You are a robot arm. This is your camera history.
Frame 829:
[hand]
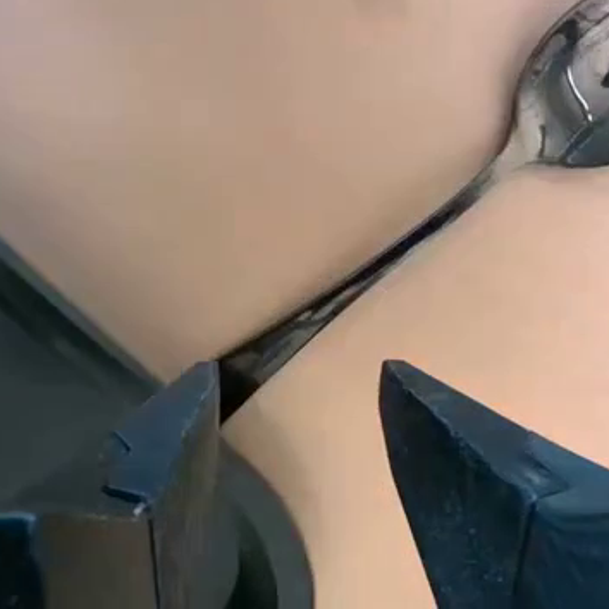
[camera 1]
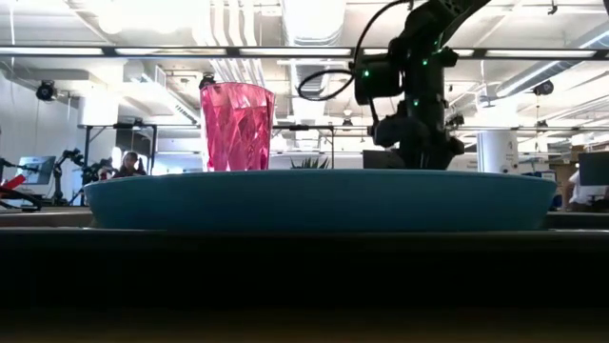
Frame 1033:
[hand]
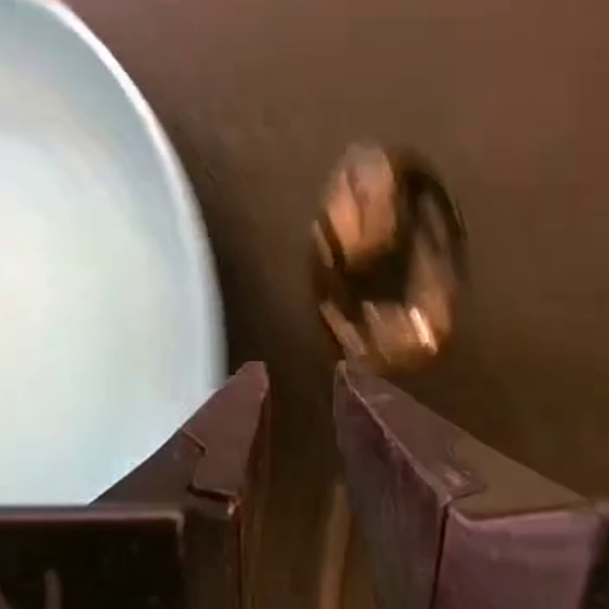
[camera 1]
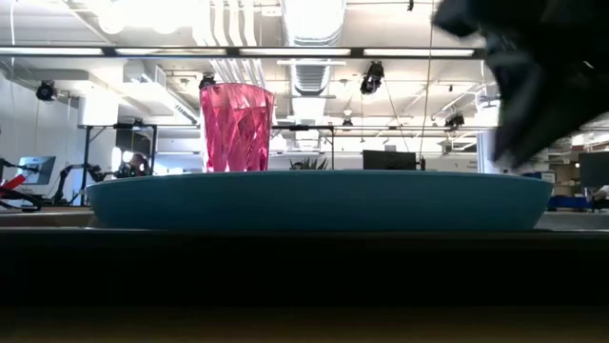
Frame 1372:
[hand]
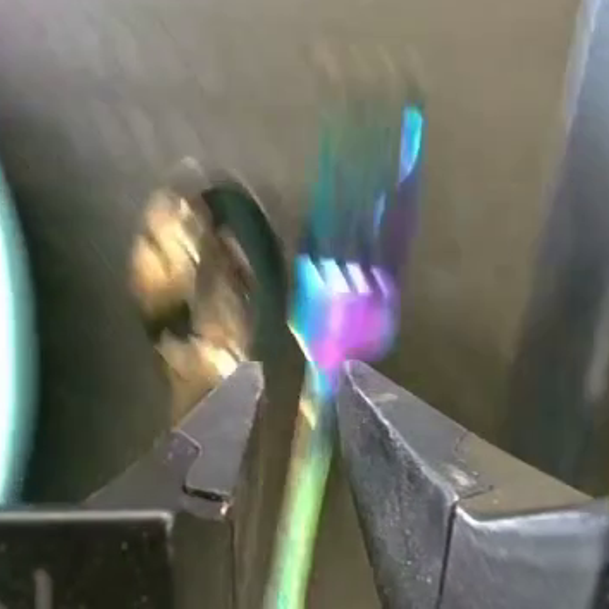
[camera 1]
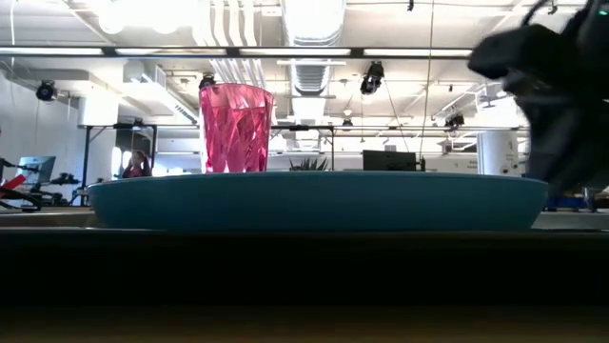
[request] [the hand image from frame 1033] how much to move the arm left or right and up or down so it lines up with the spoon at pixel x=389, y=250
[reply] 0.026 m right / 0.012 m up.
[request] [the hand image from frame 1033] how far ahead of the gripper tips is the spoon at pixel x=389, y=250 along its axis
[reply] 0.062 m.
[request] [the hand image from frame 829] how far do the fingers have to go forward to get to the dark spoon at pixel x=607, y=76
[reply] 0.050 m.
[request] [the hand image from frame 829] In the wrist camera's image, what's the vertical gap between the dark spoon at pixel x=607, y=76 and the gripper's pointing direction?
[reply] 0.059 m up.
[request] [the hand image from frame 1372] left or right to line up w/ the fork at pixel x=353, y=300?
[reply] Right.
